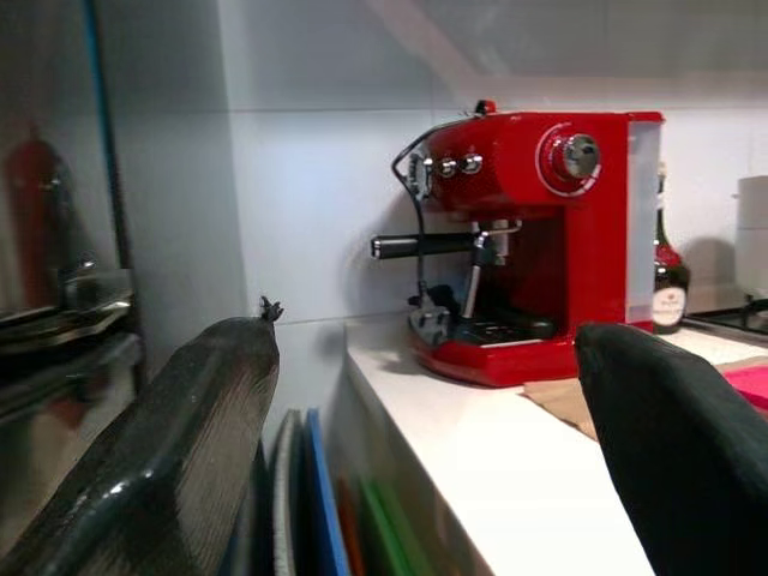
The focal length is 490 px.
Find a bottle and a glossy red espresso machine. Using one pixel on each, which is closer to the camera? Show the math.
Bottle: at (670, 273), depth ≈ 66.5 cm
Glossy red espresso machine: at (550, 189), depth ≈ 49.6 cm
Compare the depths: 49.6 < 66.5
Closer: glossy red espresso machine
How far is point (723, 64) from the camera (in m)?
0.83
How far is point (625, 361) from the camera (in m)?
0.08
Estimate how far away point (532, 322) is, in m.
0.54
